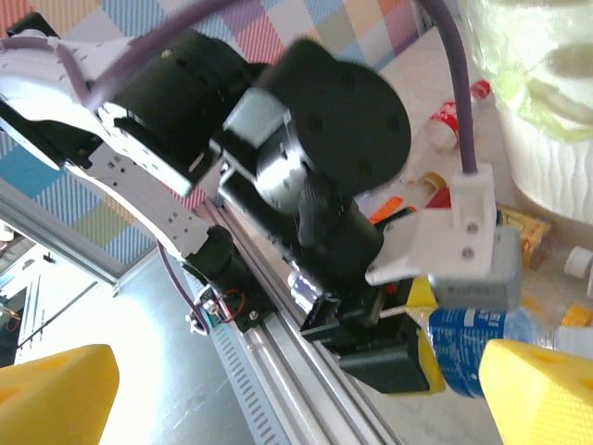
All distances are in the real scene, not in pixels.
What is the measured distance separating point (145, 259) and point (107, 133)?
68.9 centimetres

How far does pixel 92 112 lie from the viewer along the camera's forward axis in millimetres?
212

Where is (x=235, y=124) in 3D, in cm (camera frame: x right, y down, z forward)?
(-2.6, -4.5, 16.6)

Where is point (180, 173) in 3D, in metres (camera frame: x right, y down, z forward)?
(-0.061, -0.027, 0.197)

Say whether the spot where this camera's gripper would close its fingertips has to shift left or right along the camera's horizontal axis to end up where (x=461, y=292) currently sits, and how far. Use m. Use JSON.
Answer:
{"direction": "right", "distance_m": 0.083}

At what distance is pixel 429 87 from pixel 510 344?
0.765 metres

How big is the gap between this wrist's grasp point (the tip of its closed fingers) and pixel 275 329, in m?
0.480

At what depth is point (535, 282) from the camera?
16.19 inches

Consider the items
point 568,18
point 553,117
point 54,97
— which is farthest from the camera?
point 553,117

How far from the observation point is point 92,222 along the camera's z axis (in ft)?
2.574

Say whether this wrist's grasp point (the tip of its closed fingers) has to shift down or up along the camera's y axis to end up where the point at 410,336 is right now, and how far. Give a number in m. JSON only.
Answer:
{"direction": "down", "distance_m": 0.030}

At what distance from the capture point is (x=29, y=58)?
0.277m

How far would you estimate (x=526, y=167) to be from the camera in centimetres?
38.0

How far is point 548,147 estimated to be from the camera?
0.331 meters

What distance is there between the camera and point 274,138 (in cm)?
15.6

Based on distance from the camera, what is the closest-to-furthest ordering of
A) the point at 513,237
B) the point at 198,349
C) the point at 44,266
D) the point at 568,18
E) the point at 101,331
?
the point at 513,237
the point at 568,18
the point at 198,349
the point at 101,331
the point at 44,266

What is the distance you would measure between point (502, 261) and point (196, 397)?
51.0cm

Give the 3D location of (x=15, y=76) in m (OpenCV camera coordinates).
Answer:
(-0.214, -0.114, 0.278)

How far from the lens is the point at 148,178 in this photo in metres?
0.459

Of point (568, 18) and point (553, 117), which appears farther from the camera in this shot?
point (553, 117)

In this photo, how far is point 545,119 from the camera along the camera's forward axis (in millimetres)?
288

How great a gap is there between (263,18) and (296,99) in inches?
28.72

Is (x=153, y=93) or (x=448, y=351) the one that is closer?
(x=153, y=93)

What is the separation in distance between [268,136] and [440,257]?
0.106 meters

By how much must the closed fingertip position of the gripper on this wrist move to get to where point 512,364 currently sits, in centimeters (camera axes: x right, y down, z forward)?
(4.8, -0.4, -1.2)

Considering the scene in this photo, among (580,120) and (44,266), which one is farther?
(44,266)

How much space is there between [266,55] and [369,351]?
2.413 feet
